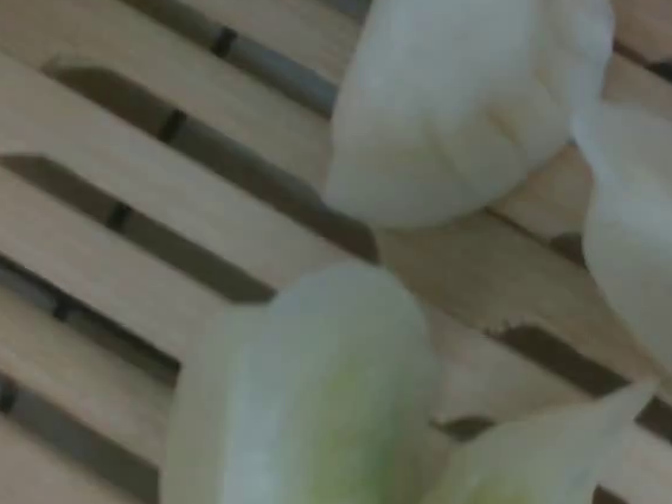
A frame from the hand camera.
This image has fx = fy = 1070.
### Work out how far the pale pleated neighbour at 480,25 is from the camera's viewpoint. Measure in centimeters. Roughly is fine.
The camera is 13 cm from the pale pleated neighbour at 480,25.

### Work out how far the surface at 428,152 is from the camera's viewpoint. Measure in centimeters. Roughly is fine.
The camera is 13 cm from the surface at 428,152.

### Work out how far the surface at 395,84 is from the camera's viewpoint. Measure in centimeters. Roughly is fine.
The camera is 13 cm from the surface at 395,84.

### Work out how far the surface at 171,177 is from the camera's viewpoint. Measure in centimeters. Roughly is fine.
The camera is 15 cm from the surface at 171,177.

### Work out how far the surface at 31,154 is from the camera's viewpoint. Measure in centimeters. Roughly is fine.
The camera is 15 cm from the surface at 31,154.

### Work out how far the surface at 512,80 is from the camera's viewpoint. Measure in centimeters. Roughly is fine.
The camera is 13 cm from the surface at 512,80.

